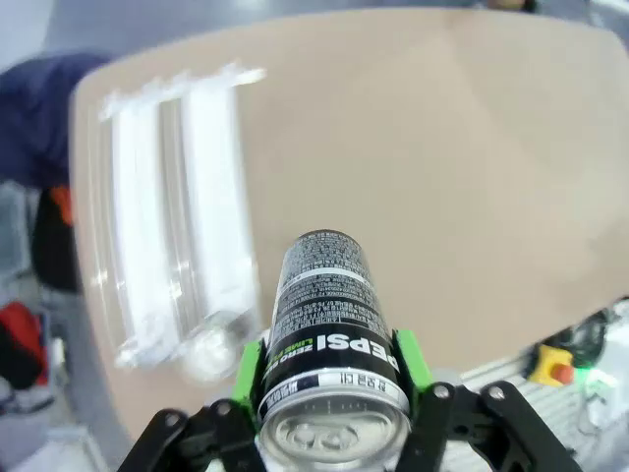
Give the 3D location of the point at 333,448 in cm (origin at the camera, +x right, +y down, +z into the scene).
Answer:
(0.4, 6.9, 11.4)

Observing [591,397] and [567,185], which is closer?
[567,185]

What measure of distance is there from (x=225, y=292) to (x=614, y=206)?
0.71 meters

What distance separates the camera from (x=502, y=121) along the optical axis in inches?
19.64

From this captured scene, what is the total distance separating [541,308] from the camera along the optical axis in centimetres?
49.6

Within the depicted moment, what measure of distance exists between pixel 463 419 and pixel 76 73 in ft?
3.11

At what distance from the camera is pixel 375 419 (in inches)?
4.28

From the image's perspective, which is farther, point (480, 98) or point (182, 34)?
point (182, 34)

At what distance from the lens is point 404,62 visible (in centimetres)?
48.8

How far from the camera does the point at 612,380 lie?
557 millimetres

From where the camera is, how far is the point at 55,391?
115.5cm

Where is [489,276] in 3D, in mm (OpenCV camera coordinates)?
(251, 33, 490)

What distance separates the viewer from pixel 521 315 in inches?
19.39

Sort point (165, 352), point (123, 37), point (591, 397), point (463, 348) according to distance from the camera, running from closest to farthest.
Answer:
point (165, 352), point (463, 348), point (591, 397), point (123, 37)

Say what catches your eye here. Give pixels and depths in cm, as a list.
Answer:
- black Pepsi can (324, 306): 14.2 cm
- dispenser (167, 206): 45.6 cm

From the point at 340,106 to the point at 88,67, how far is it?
26.19 inches

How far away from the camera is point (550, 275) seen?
19.61 inches

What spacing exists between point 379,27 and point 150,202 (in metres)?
0.44
